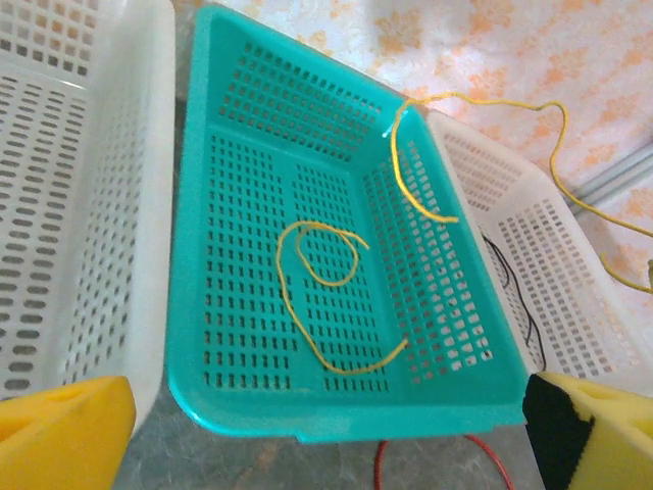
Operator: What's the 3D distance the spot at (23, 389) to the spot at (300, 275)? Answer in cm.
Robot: 21.6 centimetres.
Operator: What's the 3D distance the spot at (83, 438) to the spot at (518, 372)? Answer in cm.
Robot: 29.8 centimetres.
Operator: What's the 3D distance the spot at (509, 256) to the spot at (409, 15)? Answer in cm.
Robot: 37.1 centimetres.
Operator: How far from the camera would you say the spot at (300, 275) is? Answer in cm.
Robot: 37.0 centimetres.
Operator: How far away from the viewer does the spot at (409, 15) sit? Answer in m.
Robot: 0.393 metres.
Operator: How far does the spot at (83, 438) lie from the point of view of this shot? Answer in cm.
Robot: 7.8 centimetres.
